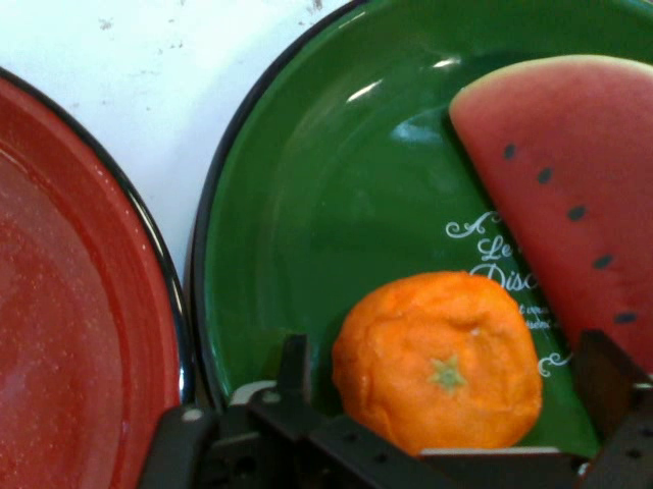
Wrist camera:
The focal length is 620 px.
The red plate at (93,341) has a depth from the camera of 0.204 m.
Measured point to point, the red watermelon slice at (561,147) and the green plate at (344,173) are 0.075 m apart.
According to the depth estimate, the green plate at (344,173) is 0.227 m from the camera.
